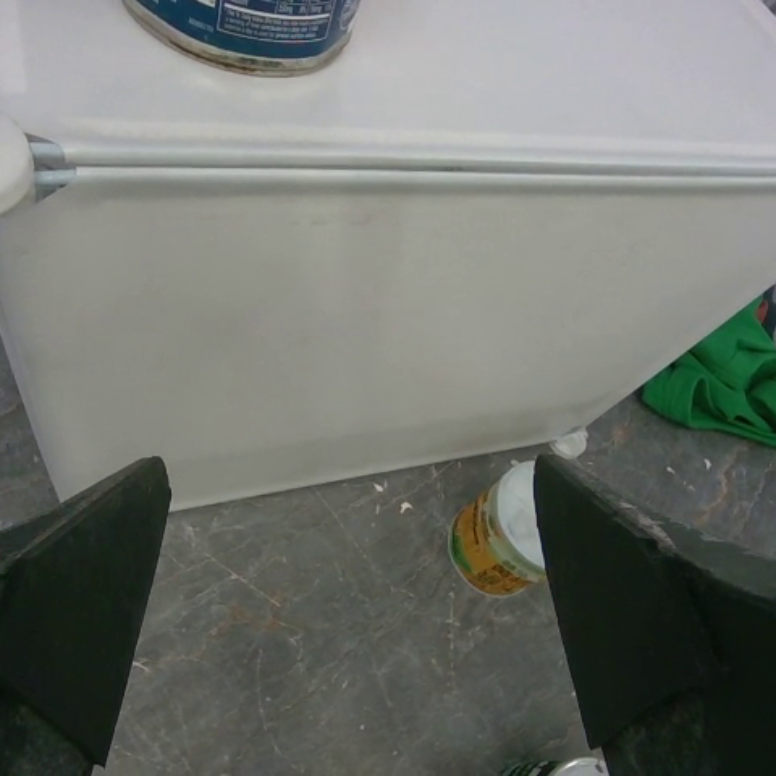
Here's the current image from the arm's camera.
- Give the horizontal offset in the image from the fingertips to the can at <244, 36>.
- 0.032m to the left, roughly.
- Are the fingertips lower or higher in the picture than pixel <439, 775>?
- The fingertips are higher in the picture.
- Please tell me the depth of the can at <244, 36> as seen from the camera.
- Roughly 0.196m from the viewpoint.
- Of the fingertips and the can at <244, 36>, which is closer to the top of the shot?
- The can at <244, 36> is nearer the top of the shot than the fingertips.
